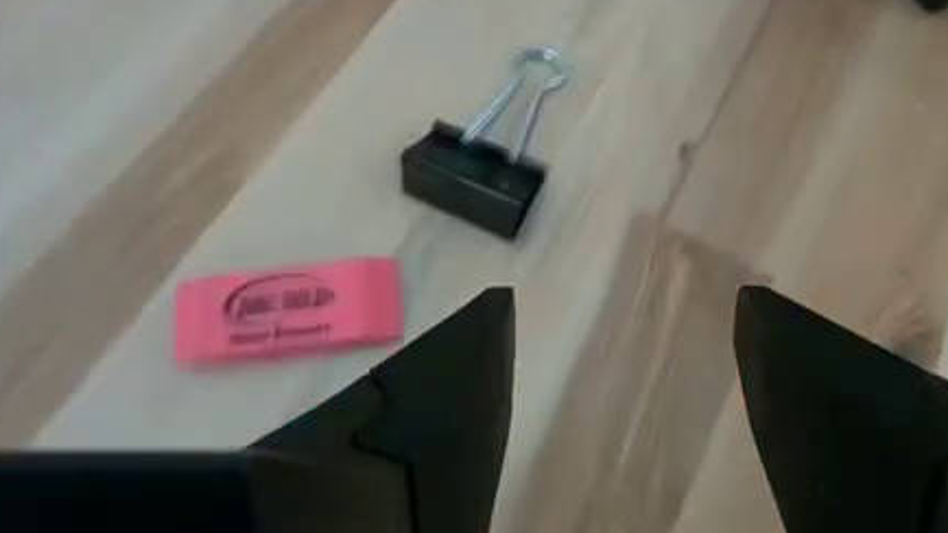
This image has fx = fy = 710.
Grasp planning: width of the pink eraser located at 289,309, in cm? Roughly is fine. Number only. 2
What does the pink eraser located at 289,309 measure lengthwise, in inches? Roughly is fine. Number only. 2
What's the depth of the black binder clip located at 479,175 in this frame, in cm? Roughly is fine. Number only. 17
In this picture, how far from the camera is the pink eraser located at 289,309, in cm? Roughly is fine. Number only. 16
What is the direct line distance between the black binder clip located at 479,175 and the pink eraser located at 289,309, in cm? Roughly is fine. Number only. 5
